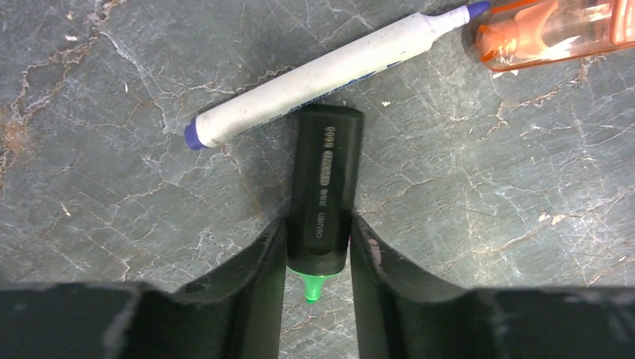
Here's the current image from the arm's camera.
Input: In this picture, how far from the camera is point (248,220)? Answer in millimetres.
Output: 150
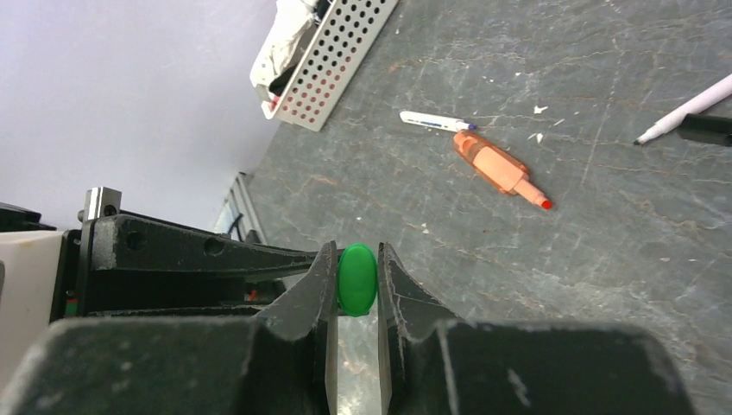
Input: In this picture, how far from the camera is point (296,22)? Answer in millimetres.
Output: 552
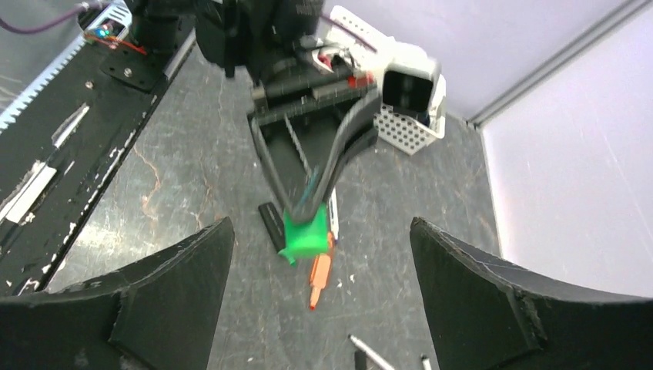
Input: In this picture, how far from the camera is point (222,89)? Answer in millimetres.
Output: 554
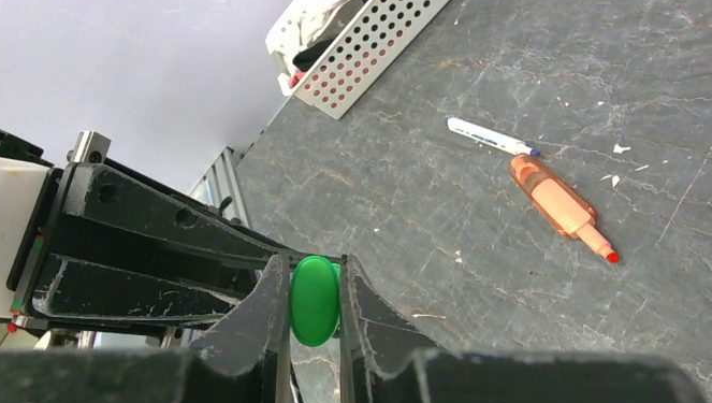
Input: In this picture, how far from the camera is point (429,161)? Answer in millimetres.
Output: 472
